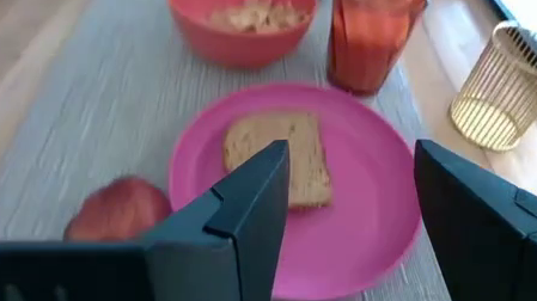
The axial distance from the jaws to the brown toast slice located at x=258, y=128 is 22cm.
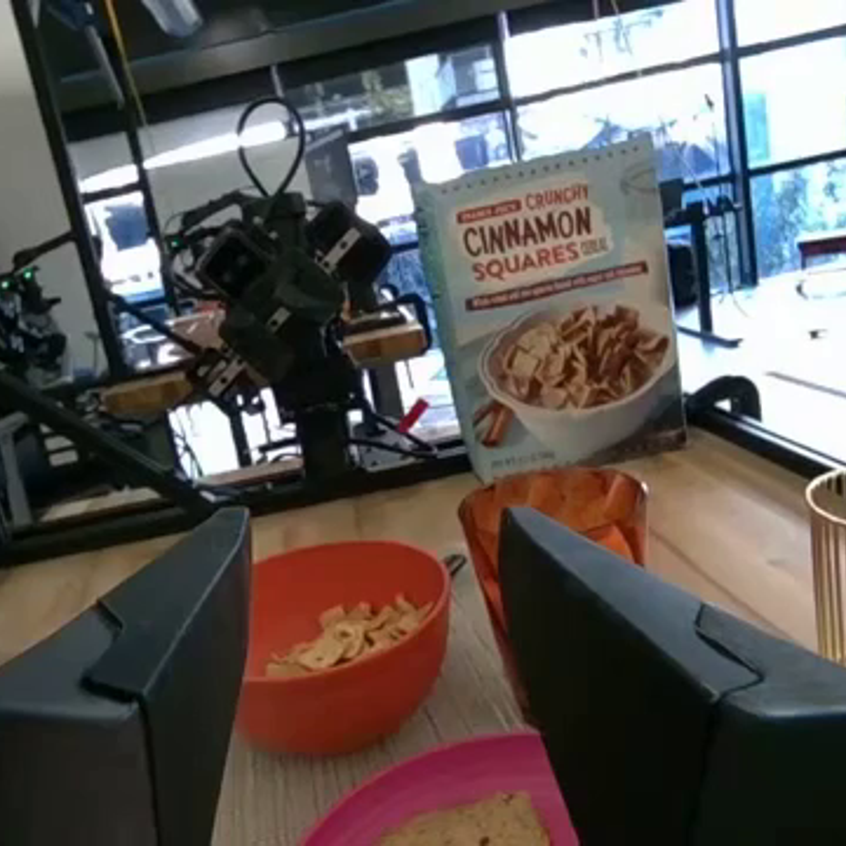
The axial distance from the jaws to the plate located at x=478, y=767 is 17cm.
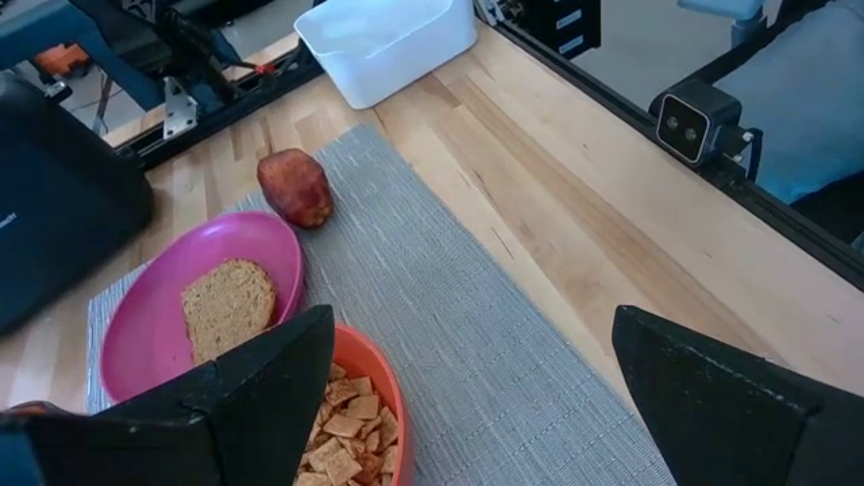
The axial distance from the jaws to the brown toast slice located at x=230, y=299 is 24cm.
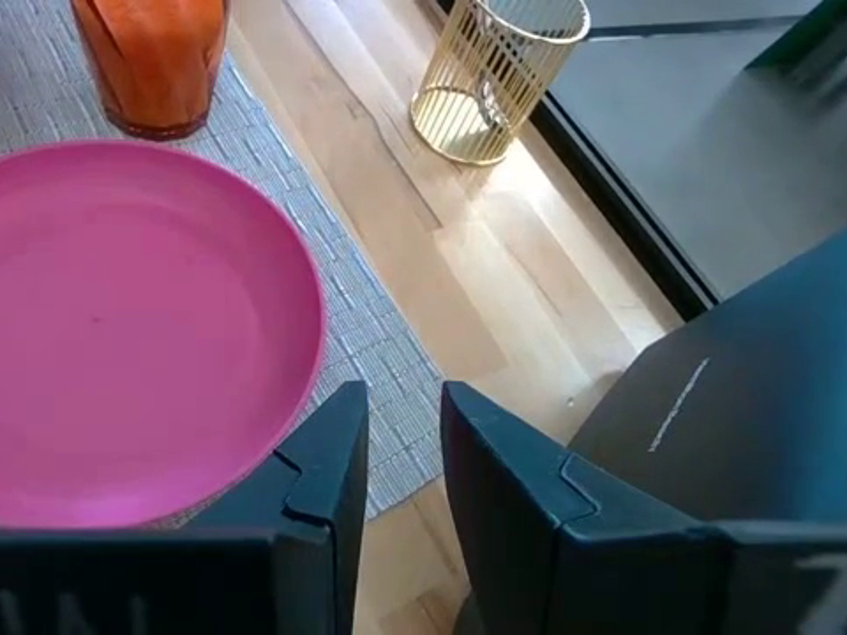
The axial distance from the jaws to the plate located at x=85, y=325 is 15cm.
